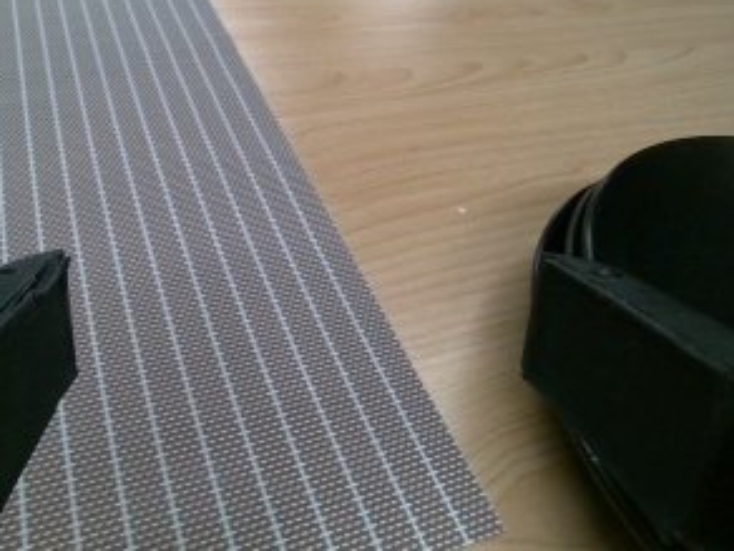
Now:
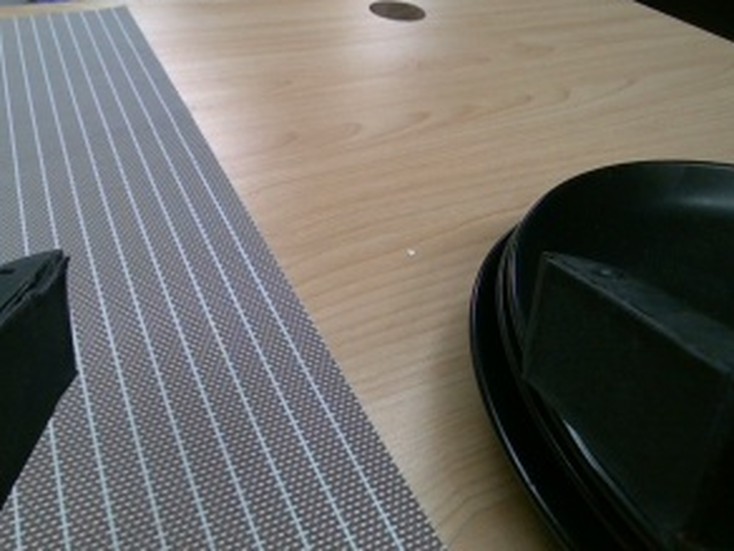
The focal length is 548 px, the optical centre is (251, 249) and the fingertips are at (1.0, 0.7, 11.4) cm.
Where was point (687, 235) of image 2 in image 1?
out of view
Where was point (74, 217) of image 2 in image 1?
[114, 143]
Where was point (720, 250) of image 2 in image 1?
out of view
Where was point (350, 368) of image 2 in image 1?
[401, 323]
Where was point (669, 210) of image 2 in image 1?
out of view
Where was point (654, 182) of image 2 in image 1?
[728, 158]
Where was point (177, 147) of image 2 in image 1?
[220, 77]
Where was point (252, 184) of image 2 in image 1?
[299, 125]
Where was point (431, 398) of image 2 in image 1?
[479, 360]
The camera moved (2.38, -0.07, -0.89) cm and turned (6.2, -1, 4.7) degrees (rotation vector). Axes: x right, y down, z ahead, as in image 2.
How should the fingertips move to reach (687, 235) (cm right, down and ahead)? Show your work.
Same point in image 1: out of view, so can't triangulate
Depth ≈ 22.7 cm
Right of the camera ≈ 18.3 cm
Down from the camera ≈ -0.6 cm
From the fingertips = (right, down, depth) − fingertips = (18.3, -0.6, 22.7) − (1.0, 0.7, 11.4) = (17.3, -1.3, 11.3) cm
Would the fingertips close on that exact spot? no
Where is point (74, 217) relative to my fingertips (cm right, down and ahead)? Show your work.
Same point in image 1: (114, 143)
Lens distortion: small
With the camera's turn undone = (114, 143) rotated by (-6.2, 1, -4.7) degrees = (120, 215)
Disparity in x = 120 − 74 = 46 px
Pixels from centre = 120 − 251 = -131 px
Depth = (focal length × move right − pixels from centre × move ahead) / disparity = (548 × 2.38 − (-131) × (-0.89)) / 46 = (1304.24 − 116.59) / 46 = 1187.65 / 46 = 25.8 cm
Right of the camera = (x − centre x) × depth / focal length = (74 − 251) × 25.8 / 548 = -8.3 cm
Down from the camera = (y − centre y) × depth / focal length = (217 − 249) × 25.8 / 548 = -1.5 cm
From the fingertips = (right, down, depth) − fingertips = (-8.3, -1.5, 25.8) − (1.0, 0.7, 11.4) = (-9.3, -2.2, 14.4) cm
Would the fingertips close on that exact spot? no
